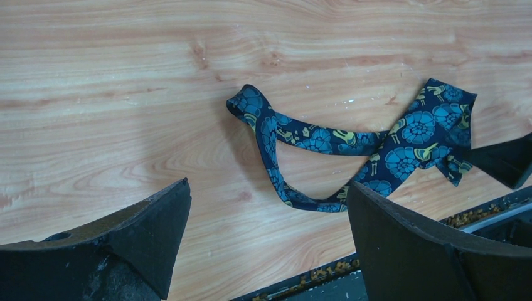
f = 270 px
Still short of the blue-patterned fabric at (427, 139) after the jaws advance 30 cm straight ahead? (yes/no)
No
Compared with the jaws, is the blue-patterned fabric at (427, 139) on the left or the right?
Measured against the claw, the blue-patterned fabric at (427, 139) lies right.
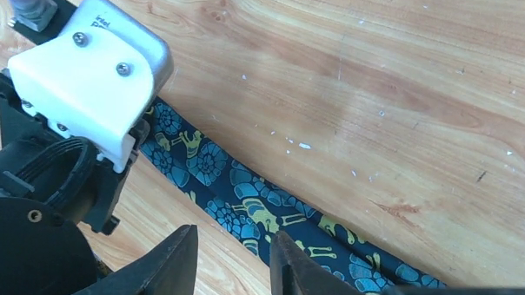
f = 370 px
Still short of the blue-patterned fabric at (254, 208) after the jaws advance 20 cm straight ahead? (yes/no)
No
Compared with the jaws, is the blue-patterned fabric at (254, 208) on the left or the right?
Measured against the claw, the blue-patterned fabric at (254, 208) lies right.
